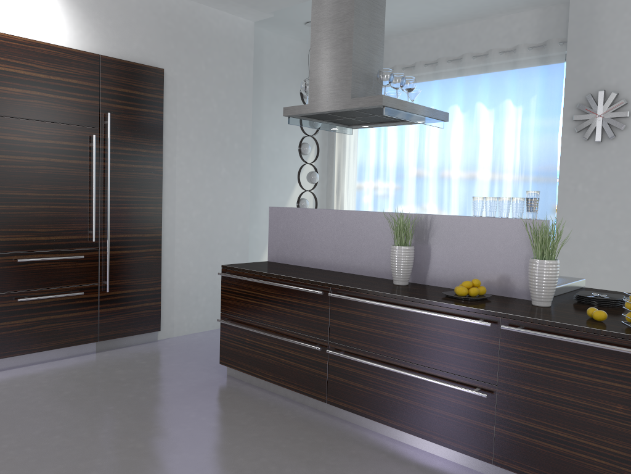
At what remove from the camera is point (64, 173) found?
435 centimetres

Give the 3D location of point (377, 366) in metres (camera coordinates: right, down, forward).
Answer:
(0.35, 0.73, 3.11)

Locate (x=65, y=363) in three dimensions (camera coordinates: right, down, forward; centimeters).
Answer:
(-201, 101, 438)

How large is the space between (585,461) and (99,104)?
4205 mm

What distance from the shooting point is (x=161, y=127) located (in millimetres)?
4950

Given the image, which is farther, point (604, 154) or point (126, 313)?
point (604, 154)

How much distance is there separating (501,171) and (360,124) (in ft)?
7.27

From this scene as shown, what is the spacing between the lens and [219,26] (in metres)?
5.41

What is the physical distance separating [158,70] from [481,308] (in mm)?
3609

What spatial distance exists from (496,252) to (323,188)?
501cm

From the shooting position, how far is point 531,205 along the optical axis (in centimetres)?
303

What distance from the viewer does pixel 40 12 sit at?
13.7ft

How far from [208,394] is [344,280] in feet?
4.11

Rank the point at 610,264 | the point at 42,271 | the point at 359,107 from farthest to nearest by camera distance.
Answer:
the point at 610,264 > the point at 42,271 > the point at 359,107

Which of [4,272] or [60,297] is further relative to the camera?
[60,297]

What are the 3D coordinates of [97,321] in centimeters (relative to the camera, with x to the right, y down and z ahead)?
(-185, 72, 463)

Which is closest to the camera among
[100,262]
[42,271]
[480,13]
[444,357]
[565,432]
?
[565,432]

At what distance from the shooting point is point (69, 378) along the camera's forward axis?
158 inches

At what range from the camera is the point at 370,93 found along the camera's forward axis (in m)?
4.08

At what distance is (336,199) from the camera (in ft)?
25.5

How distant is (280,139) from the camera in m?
7.31

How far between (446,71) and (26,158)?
4.69 m

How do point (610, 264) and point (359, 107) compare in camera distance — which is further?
point (610, 264)
